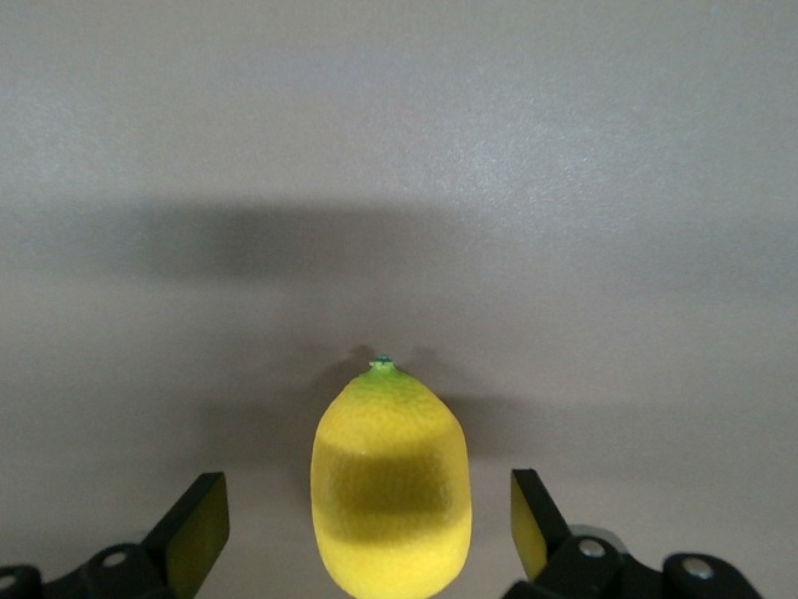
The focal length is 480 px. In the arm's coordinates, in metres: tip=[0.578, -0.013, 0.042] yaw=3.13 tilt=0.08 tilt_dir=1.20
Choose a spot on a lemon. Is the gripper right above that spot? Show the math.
Lemon: at (389, 464)
Going straight down, the gripper lands at: (370, 477)
Gap right in the image: about 0.007 m
Gap up in the image: about 0.006 m
Image right, in the arm's axes = (cos(yaw), sin(yaw)) = (cos(3.13), sin(3.13)) = (-1.000, 0.012)
Image up, in the arm's axes = (-sin(yaw), cos(yaw)) = (-0.012, -1.000)
Move = gap right * image right + gap up * image up = 0.007 * (-1.000, 0.012) + 0.006 * (-0.012, -1.000) = (-0.007, -0.006) m
New position = tip + move = (0.578, -0.013) + (-0.007, -0.006) = (0.571, -0.019) m
Distance to move = sqrt((-0.007)^2 + (-0.006)^2) = 0.009 m
Lined up (within 0.02 m)? 0.009 < 0.02, so yes
